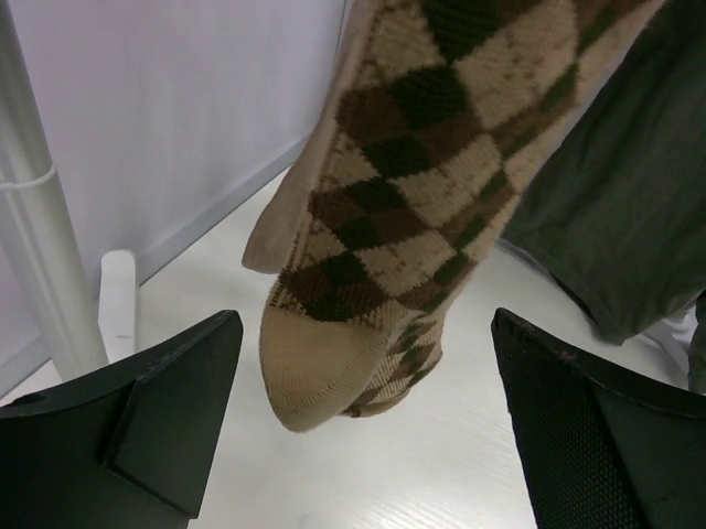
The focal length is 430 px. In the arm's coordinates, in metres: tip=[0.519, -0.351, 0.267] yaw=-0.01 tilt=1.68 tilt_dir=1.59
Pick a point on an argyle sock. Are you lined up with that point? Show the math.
Argyle sock: pixel (386, 219)
Going straight down, the gripper lands at: (302, 525)
Gap right in the image: about -0.002 m
Gap up in the image: about -0.006 m, ignoring height (the point only appears above the landing spot because of the viewpoint)
Image right, in the arm's axes = (cos(yaw), sin(yaw)) = (cos(-0.01), sin(-0.01)) = (1.000, -0.010)
Image up, in the arm's axes = (-sin(yaw), cos(yaw)) = (0.010, 1.000)
Move = gap right * image right + gap up * image up = -0.002 * (1.000, -0.010) + (-0.006) * (0.010, 1.000) = (-0.002, -0.006) m
Goal = tip + move = (0.519, -0.351) + (-0.002, -0.006) = (0.517, -0.357) m
Length of the move = sqrt((-0.002)^2 + (-0.006)^2) = 0.006 m
Lined up (within 0.02 m)? 0.006 < 0.02, so yes
